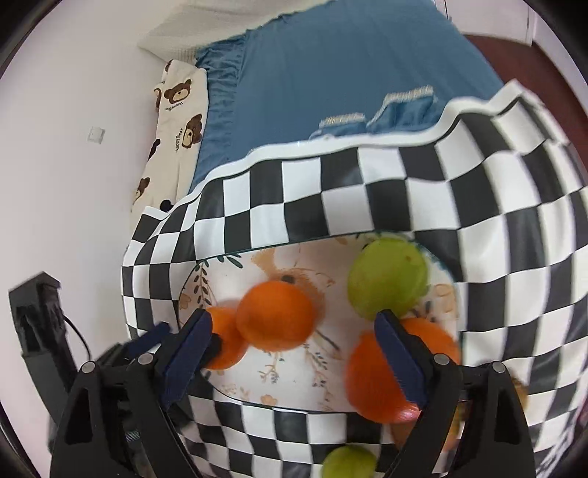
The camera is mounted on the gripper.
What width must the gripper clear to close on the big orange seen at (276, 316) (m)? About 0.058 m
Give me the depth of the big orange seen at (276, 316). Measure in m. About 0.161 m
